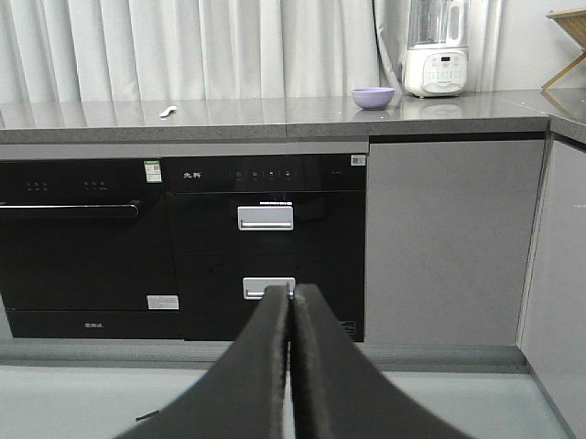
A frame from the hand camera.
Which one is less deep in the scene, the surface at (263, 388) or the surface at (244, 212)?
the surface at (263, 388)
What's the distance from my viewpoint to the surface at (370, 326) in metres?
around 1.47 meters
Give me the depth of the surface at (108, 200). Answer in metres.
around 1.37 meters
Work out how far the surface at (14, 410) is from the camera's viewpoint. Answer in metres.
around 1.40 meters
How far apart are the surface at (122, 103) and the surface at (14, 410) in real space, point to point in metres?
around 1.11 meters
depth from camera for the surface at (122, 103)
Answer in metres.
around 1.79 meters
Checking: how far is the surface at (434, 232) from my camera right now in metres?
around 1.33 meters
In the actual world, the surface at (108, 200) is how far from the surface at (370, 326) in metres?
around 0.89 meters
